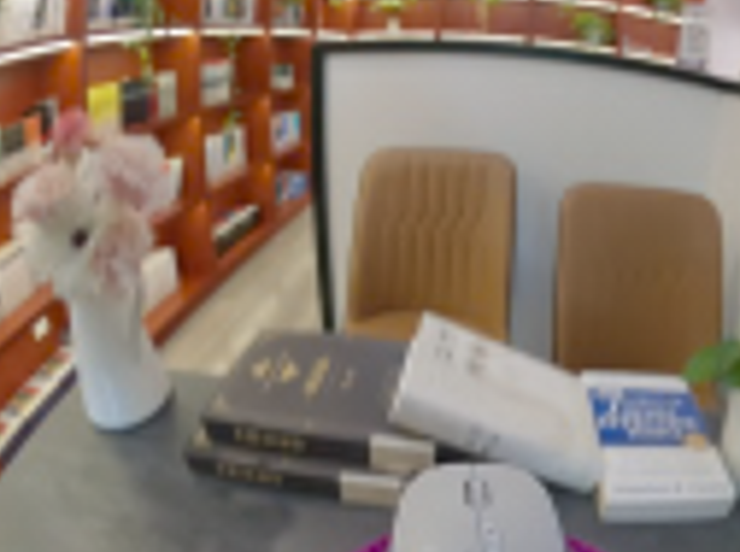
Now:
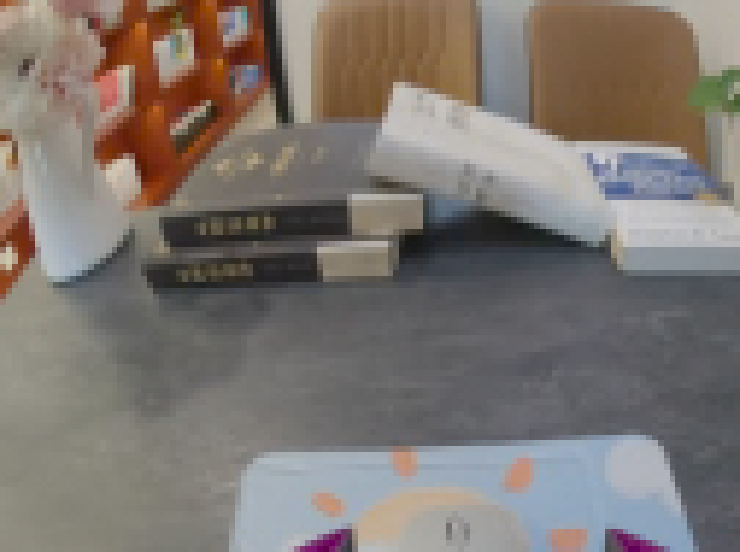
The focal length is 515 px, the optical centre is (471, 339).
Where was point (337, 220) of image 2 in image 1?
[359, 454]
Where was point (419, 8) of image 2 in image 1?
[461, 172]
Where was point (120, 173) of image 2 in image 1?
[160, 265]
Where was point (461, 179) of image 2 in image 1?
[469, 436]
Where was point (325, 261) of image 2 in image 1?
[346, 487]
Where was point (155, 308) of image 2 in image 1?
[192, 490]
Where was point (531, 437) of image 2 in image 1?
out of view
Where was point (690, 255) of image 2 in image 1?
[666, 507]
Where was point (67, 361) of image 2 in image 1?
[110, 517]
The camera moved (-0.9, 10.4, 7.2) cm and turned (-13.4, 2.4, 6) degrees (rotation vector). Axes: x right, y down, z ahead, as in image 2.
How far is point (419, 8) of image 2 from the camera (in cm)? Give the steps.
In image 1: (461, 172)
Lens distortion: too large to triangulate
Depth by eye ≈ 105.5 cm
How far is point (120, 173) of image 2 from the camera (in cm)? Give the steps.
In image 1: (160, 265)
Lens distortion: too large to triangulate
Depth by eye ≈ 187.7 cm
